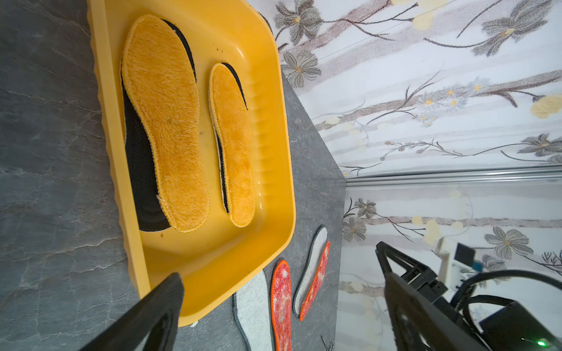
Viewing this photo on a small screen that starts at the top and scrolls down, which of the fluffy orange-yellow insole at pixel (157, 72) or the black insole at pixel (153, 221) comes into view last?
the black insole
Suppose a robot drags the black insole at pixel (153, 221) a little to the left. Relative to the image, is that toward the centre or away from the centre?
away from the centre
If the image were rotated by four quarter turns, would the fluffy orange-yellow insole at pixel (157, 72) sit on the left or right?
left
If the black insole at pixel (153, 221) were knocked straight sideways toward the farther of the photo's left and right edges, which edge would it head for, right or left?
right
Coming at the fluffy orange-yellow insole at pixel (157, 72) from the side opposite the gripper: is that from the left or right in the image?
left
